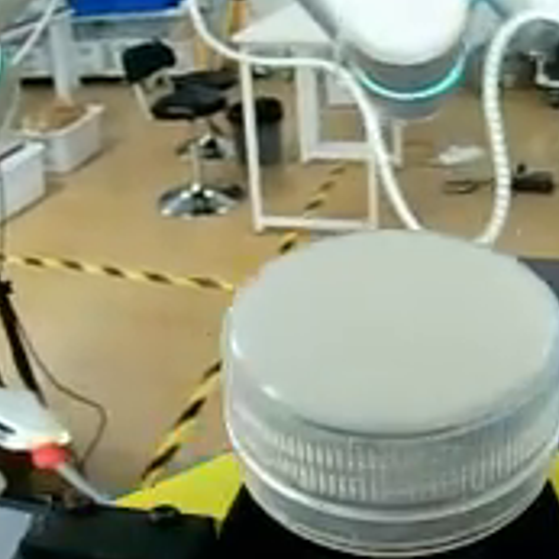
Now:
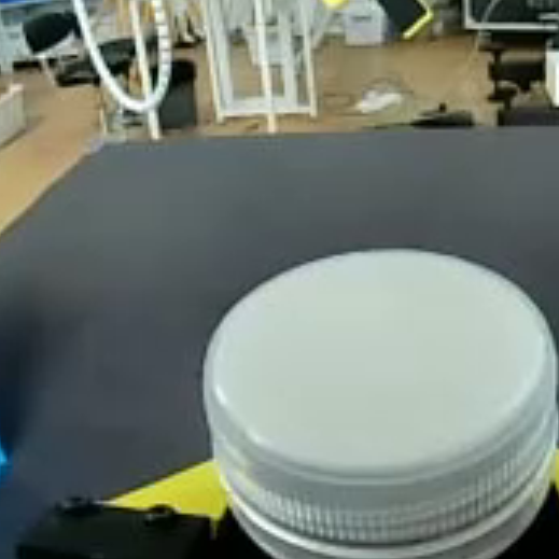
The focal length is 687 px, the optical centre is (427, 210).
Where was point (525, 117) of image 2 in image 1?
out of view
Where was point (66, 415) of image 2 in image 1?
hidden
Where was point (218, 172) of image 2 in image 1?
hidden
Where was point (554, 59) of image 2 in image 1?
out of view
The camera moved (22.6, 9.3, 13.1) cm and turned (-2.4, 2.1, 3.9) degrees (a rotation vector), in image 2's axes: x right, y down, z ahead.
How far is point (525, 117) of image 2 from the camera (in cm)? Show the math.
Same point in image 1: out of view, so can't triangulate
Depth ≈ 243.7 cm
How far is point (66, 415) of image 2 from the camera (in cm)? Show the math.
Same point in image 1: hidden, so can't triangulate
Depth ≈ 32.4 cm
